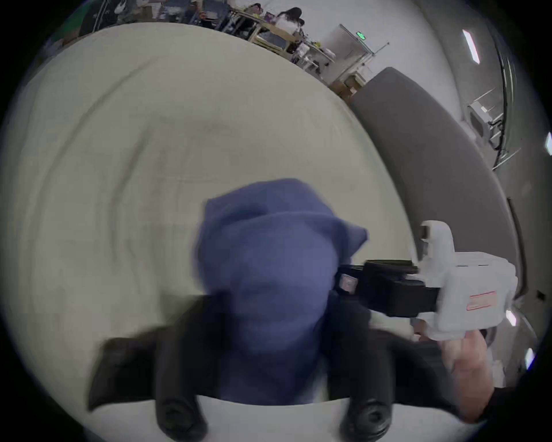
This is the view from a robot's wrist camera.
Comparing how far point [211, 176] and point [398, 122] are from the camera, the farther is point [398, 122].
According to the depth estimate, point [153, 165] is 129 mm from the camera.
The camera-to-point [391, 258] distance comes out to 346 mm.
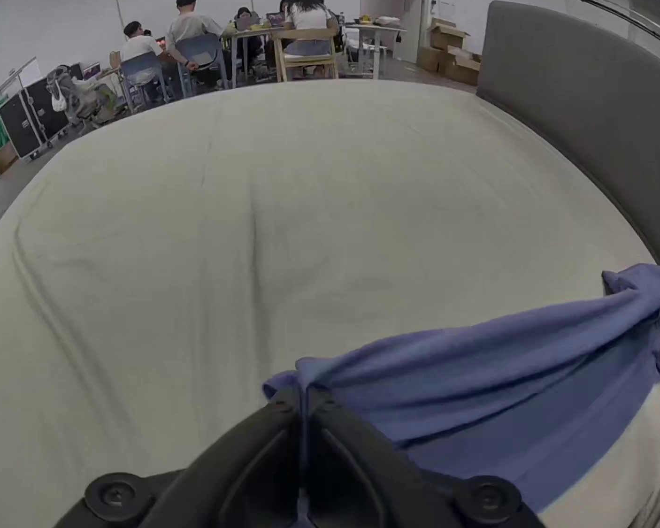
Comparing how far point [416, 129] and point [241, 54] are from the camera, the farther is point [241, 54].
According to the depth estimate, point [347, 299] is 278 mm from the camera.
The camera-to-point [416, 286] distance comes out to 291 mm.
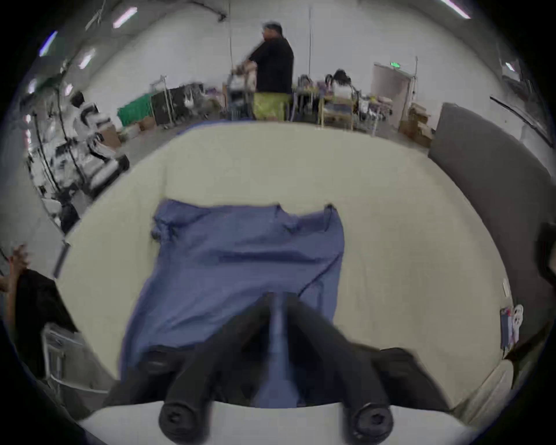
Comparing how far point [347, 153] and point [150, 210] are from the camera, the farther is point [347, 153].
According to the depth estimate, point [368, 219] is 354 mm from the camera.
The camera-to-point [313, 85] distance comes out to 2447 mm.
